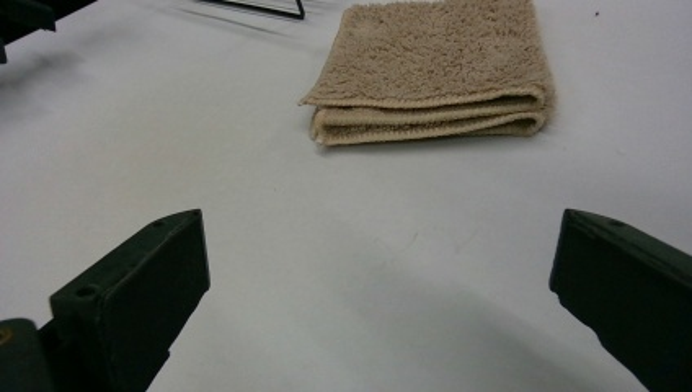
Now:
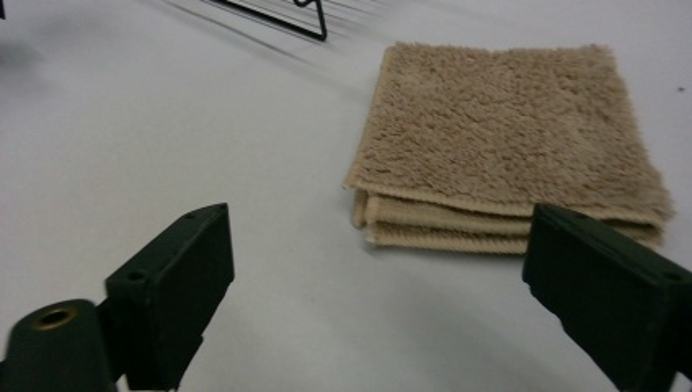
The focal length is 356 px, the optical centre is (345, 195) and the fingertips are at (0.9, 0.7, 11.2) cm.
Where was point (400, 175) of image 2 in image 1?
[343, 92]
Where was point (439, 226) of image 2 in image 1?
[371, 122]
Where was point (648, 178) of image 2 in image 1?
[536, 66]
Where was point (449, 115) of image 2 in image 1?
[388, 48]
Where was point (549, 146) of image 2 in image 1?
[465, 58]
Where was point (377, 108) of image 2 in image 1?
[333, 52]
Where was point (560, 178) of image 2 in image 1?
[469, 77]
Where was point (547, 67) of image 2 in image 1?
[474, 5]
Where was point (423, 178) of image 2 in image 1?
[359, 90]
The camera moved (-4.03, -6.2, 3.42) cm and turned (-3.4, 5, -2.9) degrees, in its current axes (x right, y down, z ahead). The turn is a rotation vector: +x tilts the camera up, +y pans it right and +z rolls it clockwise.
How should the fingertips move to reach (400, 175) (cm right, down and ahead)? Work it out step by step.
In image 1: (343, 92)
Lens distortion: small
Corrected for the turn = (343, 92) rotated by (3.4, -5, 2.9) degrees = (317, 67)
Disparity in y = 67 − 175 = -108 px
Pixels from centre = 67 − 195 = -128 px
Depth = (focal length × move down − pixels from centre × move ahead) / disparity = (356 × (-6.2) − (-128) × 3.42) / (-108) = (-2207.2 − (-437.76)) / (-108) = -1769.44 / (-108) = 16.4 cm
Right of the camera = (x − centre x) × depth / focal length = (400 − 345) × 16.4 / 356 = 2.5 cm
Down from the camera = (y − centre y) × depth / focal length = (175 − 195) × 16.4 / 356 = -0.9 cm
Offset = (right, down, depth) − fingertips = (2.5, -0.9, 16.4) − (0.9, 0.7, 11.2) = (1.6, -1.6, 5.2) cm
Between the fingers? no
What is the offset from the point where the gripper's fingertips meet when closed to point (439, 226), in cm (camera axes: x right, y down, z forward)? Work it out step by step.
In image 1: (371, 122)
Lens distortion: small
Corrected for the turn = (371, 122) rotated by (3.4, -5, 2.9) degrees = (344, 101)
Disparity in y = 101 − 226 = -125 px
Pixels from centre = 101 − 195 = -94 px
Depth = (focal length × move down − pixels from centre × move ahead) / disparity = (356 × (-6.2) − (-94) × 3.42) / (-125) = (-2207.2 − (-321.48)) / (-125) = -1885.72 / (-125) = 15.1 cm
Right of the camera = (x − centre x) × depth / focal length = (439 − 345) × 15.1 / 356 = 4.0 cm
Down from the camera = (y − centre y) × depth / focal length = (226 − 195) × 15.1 / 356 = 1.3 cm
Offset = (right, down, depth) − fingertips = (4.0, 1.3, 15.1) − (0.9, 0.7, 11.2) = (3.1, 0.6, 3.9) cm
Between the fingers? no
